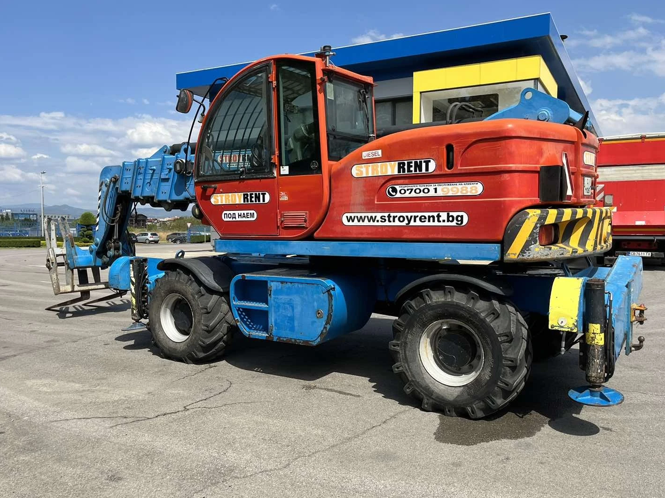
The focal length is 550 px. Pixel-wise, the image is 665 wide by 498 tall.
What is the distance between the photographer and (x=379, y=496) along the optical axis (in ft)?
11.0

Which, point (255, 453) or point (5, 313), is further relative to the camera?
point (5, 313)

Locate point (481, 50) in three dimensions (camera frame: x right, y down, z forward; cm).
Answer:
(494, -655, 1813)

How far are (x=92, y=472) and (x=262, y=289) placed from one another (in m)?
2.61

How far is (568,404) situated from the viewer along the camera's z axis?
4.92 metres

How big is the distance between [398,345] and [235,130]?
120 inches

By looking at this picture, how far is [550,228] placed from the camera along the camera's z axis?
4587mm

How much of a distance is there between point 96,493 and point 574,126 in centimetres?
476

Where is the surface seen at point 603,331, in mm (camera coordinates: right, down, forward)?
(2052, 623, 4111)

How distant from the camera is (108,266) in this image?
1027 cm

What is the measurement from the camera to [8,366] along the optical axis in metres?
6.52

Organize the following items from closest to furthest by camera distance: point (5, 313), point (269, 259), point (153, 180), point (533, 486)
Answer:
point (533, 486) → point (269, 259) → point (153, 180) → point (5, 313)

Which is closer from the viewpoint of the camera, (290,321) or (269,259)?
(290,321)

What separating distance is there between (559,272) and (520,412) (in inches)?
51.4

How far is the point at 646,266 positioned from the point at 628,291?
13404mm

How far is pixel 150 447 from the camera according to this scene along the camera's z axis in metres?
4.14

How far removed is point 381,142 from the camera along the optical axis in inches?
197

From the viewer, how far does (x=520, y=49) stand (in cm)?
1776

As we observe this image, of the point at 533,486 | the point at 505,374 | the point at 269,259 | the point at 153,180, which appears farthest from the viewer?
the point at 153,180

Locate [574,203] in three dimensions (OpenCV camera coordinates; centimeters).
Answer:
(213, -41, 481)

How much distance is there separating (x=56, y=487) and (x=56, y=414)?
1508 mm

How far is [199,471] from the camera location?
3738 mm

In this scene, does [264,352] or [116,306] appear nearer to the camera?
[264,352]
